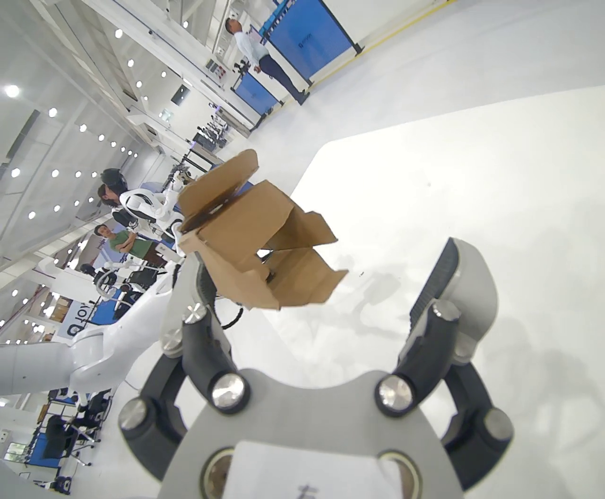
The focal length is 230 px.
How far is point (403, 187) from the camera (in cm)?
46.2
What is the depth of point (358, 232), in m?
0.489
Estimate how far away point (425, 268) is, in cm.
34.7
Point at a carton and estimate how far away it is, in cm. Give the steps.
Pixel: (228, 226)
Endpoints: (203, 175), (311, 303)
Size in the image = sqrt((311 - 203)**2 + (303 - 175)**2) = 167 px
True size ~ 13.4 cm
Depth = focal length * true size / size in the image = 230 * 13.4 / 167 = 18.5 cm
